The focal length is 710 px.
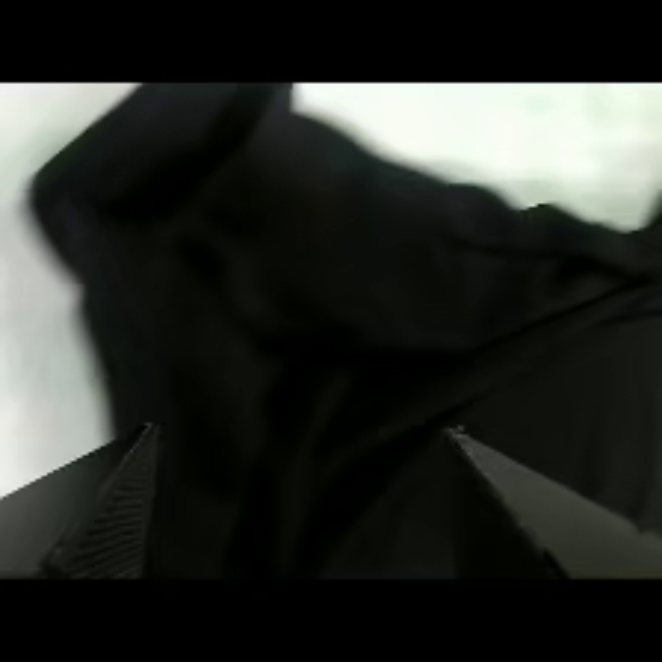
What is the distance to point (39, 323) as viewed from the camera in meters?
0.297

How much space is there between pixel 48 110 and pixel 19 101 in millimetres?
12

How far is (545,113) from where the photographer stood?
0.472m

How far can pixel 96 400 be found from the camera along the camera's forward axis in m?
0.309

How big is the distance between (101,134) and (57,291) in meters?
0.072

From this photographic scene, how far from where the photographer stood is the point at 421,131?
413 mm

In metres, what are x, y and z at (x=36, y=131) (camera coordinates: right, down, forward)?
(-0.113, -0.088, 0.295)

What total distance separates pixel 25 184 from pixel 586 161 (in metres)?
0.371

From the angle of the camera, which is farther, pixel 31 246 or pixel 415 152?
pixel 415 152

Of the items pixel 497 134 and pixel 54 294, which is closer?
pixel 54 294

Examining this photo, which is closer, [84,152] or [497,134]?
[84,152]

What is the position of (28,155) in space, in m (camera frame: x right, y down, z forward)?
(-0.116, -0.078, 0.294)

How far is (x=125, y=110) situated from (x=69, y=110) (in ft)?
0.081

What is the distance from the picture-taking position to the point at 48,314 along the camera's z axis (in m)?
0.298

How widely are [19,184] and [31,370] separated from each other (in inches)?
3.04

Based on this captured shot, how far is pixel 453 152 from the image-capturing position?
426mm

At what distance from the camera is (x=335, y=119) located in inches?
14.89

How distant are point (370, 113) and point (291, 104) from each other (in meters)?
0.052

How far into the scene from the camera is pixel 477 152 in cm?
43.7

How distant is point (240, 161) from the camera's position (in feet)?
1.152

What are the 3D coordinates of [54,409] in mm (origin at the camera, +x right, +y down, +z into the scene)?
(-107, 28, 300)
